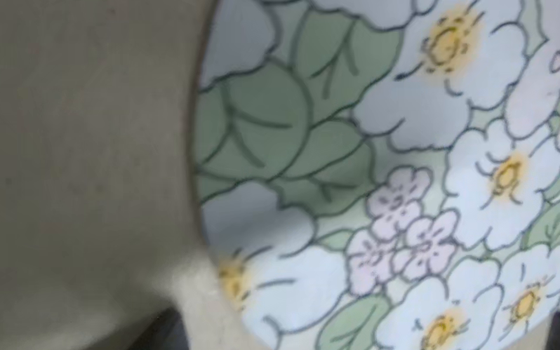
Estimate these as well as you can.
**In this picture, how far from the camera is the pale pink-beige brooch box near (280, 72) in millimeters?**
Can't see any pale pink-beige brooch box.

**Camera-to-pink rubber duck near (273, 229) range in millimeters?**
No pink rubber duck in this image.

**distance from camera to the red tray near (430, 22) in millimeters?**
No red tray visible.

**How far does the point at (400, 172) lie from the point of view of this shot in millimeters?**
105

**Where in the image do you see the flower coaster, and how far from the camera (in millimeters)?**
(467, 39), 92 millimeters

